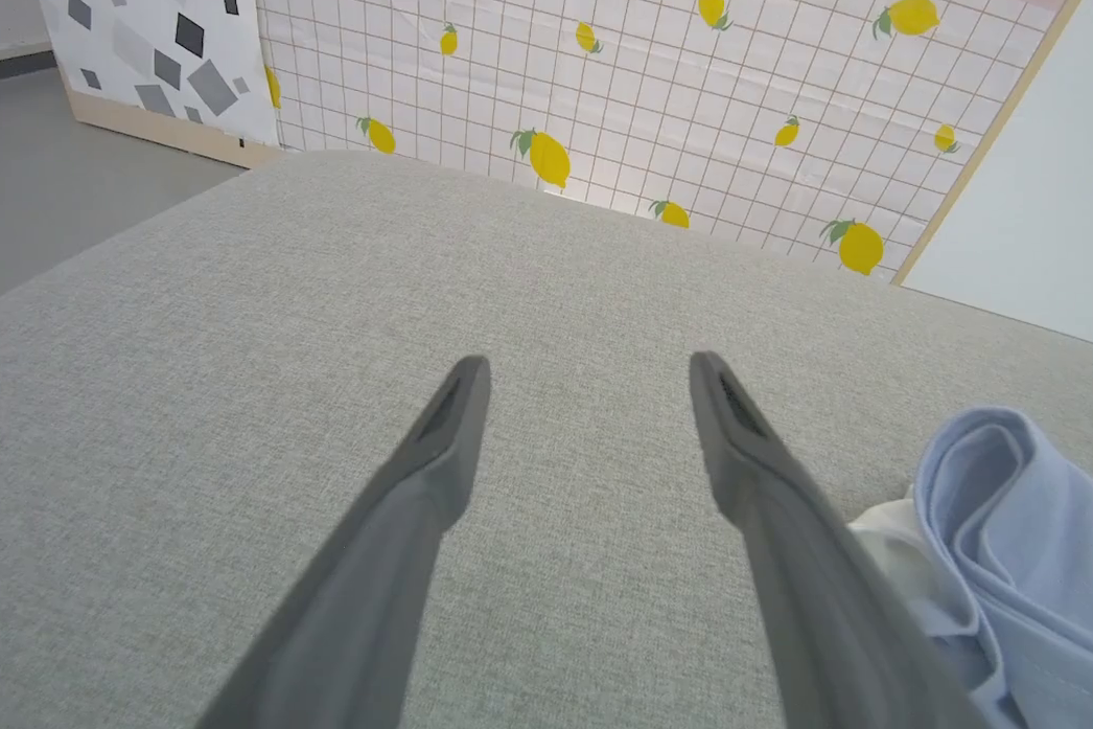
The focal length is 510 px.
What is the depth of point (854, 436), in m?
0.263
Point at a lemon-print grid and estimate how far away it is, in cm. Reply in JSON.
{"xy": [636, 91], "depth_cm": 84.9}
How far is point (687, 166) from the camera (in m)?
0.906
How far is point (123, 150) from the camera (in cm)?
111.5
